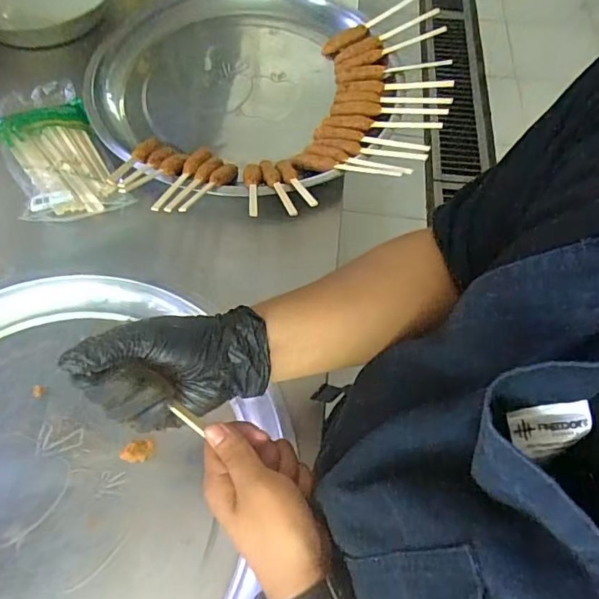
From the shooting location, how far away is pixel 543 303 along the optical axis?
236 millimetres

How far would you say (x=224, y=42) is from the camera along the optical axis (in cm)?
91.5

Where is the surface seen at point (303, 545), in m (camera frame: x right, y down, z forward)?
(0.002, 0.151, 0.320)

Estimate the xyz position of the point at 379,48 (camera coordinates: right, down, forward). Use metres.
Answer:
(0.131, -0.413, 0.807)

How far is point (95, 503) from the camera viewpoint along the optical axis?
19.81 inches

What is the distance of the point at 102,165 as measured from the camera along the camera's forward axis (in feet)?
2.314

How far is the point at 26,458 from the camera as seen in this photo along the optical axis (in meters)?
0.522

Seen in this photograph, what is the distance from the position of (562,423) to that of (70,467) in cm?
47.0

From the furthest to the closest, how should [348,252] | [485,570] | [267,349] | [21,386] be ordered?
1. [348,252]
2. [21,386]
3. [267,349]
4. [485,570]

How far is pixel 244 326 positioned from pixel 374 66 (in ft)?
1.953

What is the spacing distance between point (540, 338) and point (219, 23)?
881mm

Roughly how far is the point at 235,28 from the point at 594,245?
2.845ft

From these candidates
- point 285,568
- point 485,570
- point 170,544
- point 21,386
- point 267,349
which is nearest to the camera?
point 485,570

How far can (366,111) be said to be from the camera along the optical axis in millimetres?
740

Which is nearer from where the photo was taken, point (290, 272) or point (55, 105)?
point (290, 272)

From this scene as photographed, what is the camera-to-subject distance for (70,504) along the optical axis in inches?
19.74

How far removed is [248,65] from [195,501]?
0.666 m

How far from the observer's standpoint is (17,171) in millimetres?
688

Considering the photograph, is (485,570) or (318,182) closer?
(485,570)

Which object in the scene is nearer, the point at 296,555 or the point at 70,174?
the point at 296,555

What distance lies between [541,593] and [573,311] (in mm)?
111

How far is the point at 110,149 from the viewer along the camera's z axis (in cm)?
69.8

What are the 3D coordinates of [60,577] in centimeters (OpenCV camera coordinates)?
(-22.2, 25.6, 47.4)
